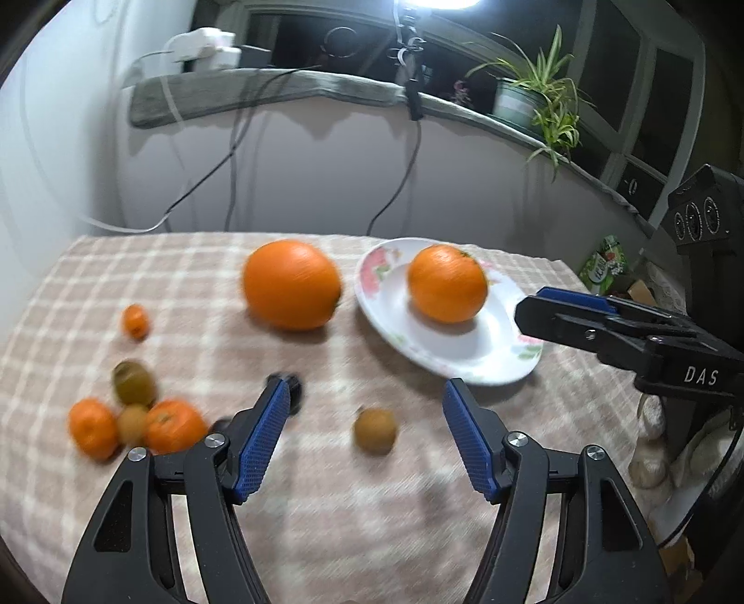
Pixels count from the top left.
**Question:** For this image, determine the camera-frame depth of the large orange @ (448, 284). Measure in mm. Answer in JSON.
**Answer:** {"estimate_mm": 215}

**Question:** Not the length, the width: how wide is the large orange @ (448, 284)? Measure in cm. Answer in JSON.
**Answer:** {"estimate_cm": 7.1}

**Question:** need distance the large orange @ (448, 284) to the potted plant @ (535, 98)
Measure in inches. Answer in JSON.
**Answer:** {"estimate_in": 20.6}

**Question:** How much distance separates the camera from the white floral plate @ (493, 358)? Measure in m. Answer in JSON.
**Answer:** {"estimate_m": 0.221}

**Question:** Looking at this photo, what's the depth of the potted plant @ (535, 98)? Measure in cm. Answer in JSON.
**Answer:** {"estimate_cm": 38.6}

